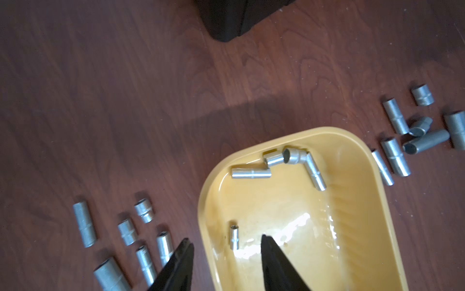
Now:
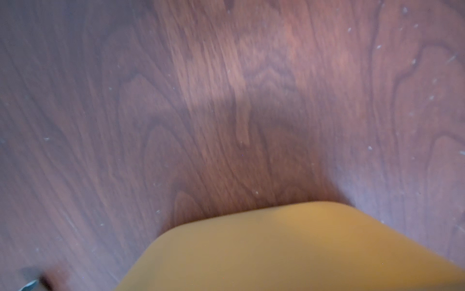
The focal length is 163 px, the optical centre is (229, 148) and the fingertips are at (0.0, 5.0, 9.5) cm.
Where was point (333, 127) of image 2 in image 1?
[289, 110]
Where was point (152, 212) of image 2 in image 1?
[210, 154]
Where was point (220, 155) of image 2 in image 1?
[242, 125]
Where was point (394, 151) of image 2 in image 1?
[316, 120]
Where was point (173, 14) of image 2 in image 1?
[222, 67]
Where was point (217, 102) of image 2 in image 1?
[240, 101]
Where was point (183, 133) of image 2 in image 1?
[226, 116]
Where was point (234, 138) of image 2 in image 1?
[248, 117]
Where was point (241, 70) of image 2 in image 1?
[249, 88]
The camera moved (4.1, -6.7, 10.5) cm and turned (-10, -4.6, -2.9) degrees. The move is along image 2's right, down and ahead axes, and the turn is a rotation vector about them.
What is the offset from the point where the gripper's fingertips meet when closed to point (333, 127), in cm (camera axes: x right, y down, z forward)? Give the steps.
In image 1: (289, 110)
Lens distortion: small, but non-square pixels can throw off triangulation
Depth ≈ 9.0 cm
Right of the camera = (x − centre x) × depth / focal length = (333 − 229) × 9.0 / 163 = 5.7 cm
Down from the camera = (y − centre y) × depth / focal length = (127 − 148) × 9.0 / 163 = -1.2 cm
Offset = (right, down, depth) − fingertips = (5.7, -1.2, 9.0) − (0.0, 5.0, 9.5) = (5.7, -6.2, -0.5) cm
Is that point where the fingertips would close? no
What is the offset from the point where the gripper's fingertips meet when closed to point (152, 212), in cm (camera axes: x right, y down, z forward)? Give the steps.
In image 1: (210, 154)
Lens distortion: small
With the camera's turn undone = (210, 154) rotated by (10, 4.6, 2.9) degrees = (224, 125)
Parallax in y = 125 − 212 = -87 px
Pixels from centre = 125 − 148 = -23 px
Depth = (focal length × move down − pixels from centre × move ahead) / parallax = (163 × (-6.7) − (-23) × 10.5) / (-87) = (-1092.1 − (-241.5)) / (-87) = -850.6 / (-87) = 9.8 cm
Right of the camera ≈ -4.6 cm
Down from the camera ≈ 3.6 cm
Offset = (right, down, depth) − fingertips = (-4.6, 3.6, 9.8) − (0.0, 5.0, 9.5) = (-4.6, -1.4, 0.3) cm
Is that point where the fingertips would close? maybe
